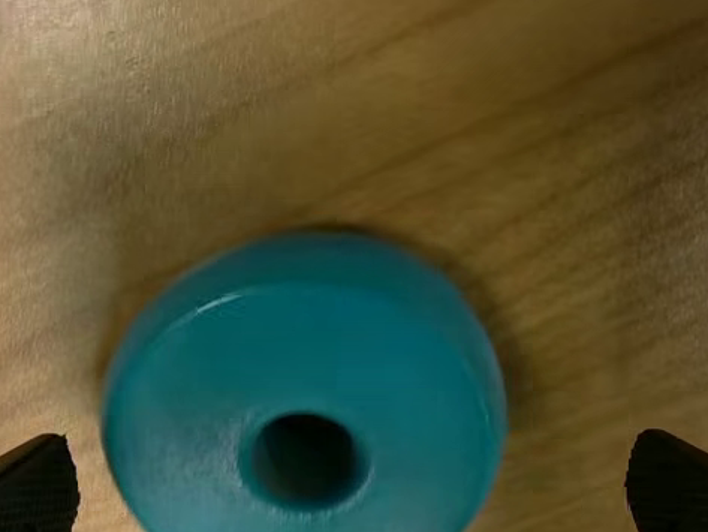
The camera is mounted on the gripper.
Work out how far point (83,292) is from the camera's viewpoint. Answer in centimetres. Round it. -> 9 cm.
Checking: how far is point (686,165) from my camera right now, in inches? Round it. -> Close to 3 in.
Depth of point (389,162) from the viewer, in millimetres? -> The camera is 88 mm from point (389,162).
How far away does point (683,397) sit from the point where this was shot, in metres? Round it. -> Estimated at 0.10 m.
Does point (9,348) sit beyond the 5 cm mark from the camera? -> yes
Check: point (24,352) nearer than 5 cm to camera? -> no
